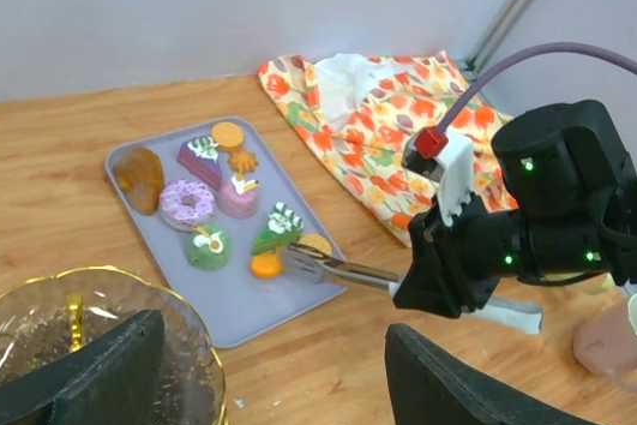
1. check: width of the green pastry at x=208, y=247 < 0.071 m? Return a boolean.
true
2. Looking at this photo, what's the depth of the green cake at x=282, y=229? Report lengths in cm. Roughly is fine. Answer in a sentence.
The range from the camera to the green cake at x=282, y=229 is 65 cm.
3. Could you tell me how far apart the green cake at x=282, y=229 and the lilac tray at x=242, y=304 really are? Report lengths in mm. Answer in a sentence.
The Euclidean distance from the green cake at x=282, y=229 to the lilac tray at x=242, y=304 measures 106 mm.
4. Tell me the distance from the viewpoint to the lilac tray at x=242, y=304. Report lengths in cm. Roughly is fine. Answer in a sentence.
In camera coordinates, the lilac tray at x=242, y=304 has a depth of 62 cm.
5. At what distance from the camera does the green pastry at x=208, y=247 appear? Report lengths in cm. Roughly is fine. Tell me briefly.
The depth of the green pastry at x=208, y=247 is 61 cm.
